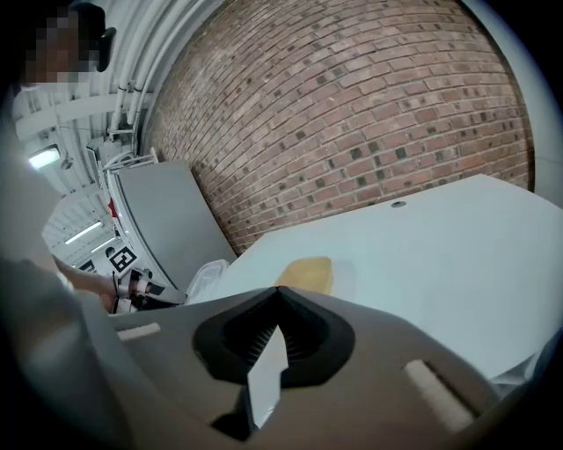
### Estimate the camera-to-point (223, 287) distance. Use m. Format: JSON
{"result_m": 0.445}

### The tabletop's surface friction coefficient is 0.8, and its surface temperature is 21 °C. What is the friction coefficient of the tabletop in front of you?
The tabletop's friction coefficient is 0.8.

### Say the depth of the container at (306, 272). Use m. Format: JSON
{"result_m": 0.322}

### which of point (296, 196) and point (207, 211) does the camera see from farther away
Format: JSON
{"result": "point (207, 211)"}

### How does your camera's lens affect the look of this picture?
The wide fisheye lens bends straight lines into curves and leaves the corners dark.

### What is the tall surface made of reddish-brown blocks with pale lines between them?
It is a brick wall.

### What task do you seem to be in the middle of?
I seem to be working at a tabletop, perhaps about to handle the yellowish object on it, though the exact task isn't clear.

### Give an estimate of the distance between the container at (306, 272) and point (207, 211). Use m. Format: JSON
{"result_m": 0.868}

